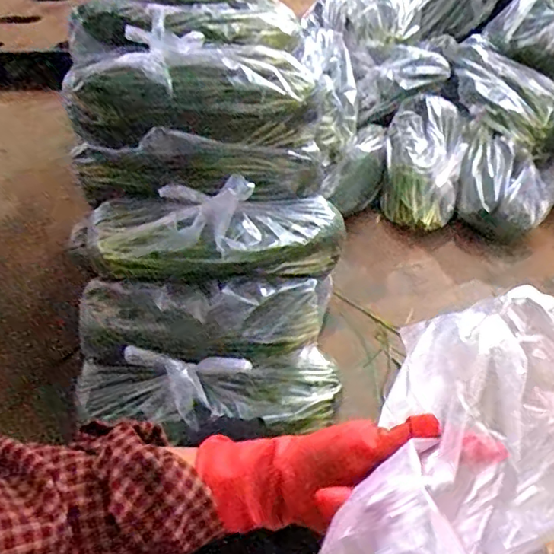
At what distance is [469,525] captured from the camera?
13.21 inches

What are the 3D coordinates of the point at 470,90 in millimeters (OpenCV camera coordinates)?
(501, -481, 1421)

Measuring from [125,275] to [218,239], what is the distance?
168mm

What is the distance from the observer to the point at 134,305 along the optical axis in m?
0.869

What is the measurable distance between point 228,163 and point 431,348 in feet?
2.012

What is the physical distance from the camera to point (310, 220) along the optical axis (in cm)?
92.4

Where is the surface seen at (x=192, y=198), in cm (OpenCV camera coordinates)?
(-13.9, -13.1, 91.1)

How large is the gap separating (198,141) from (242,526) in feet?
2.104

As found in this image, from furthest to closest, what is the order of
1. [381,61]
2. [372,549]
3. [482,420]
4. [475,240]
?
[381,61]
[475,240]
[482,420]
[372,549]

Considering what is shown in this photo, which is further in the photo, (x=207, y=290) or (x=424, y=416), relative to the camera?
(x=207, y=290)

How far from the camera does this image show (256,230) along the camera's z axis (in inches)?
33.59

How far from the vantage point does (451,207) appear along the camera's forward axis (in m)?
1.323

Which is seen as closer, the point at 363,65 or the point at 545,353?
the point at 545,353

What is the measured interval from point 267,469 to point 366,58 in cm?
141.1

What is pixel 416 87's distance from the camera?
57.16 inches

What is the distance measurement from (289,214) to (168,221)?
199 millimetres

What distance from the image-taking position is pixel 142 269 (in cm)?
86.1

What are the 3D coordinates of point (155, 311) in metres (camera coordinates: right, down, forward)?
(-0.190, 0.054, 0.862)

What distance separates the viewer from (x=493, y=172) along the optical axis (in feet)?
4.274

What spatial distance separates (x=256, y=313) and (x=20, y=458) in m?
0.508

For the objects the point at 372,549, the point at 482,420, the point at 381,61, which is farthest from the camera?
the point at 381,61

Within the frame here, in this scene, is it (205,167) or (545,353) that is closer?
(545,353)

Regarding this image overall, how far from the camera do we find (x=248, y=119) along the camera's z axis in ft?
2.947
